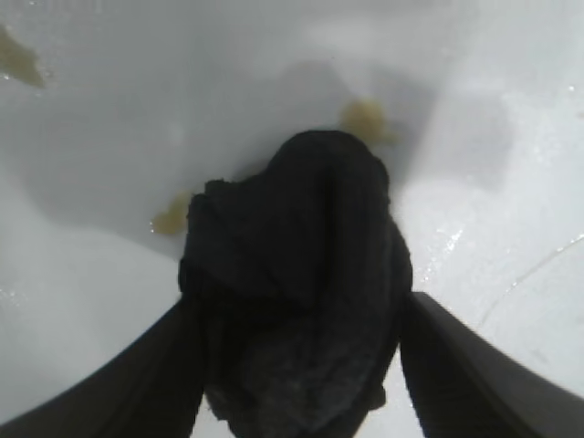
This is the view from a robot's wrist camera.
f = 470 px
- dist the surface at (566, 271) to the surface at (89, 113) (millimeters): 154
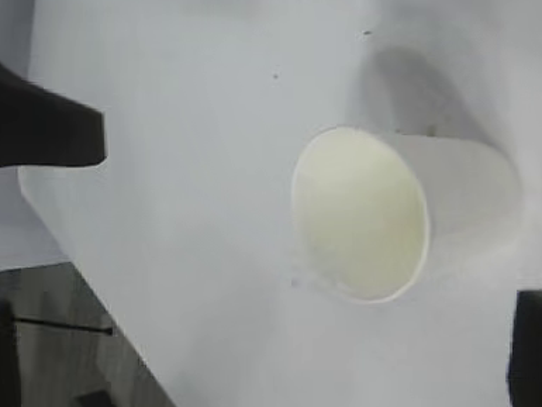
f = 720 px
- dist the surface at (64, 320) to the surface at (131, 383) (millimeters): 534
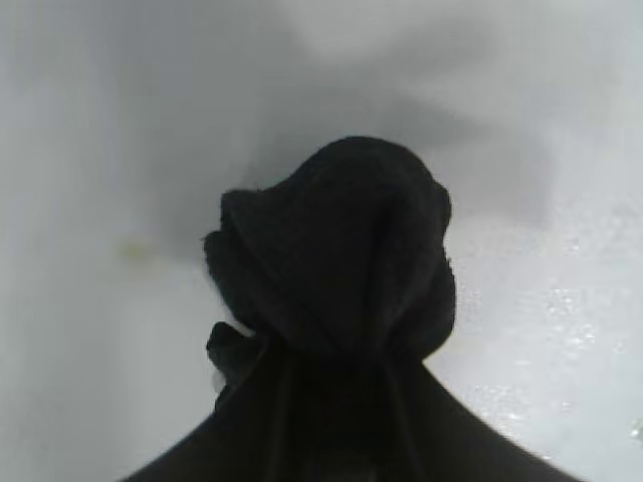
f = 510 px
- dist the surface at (303, 134) to the surface at (566, 152) (millimeters): 77
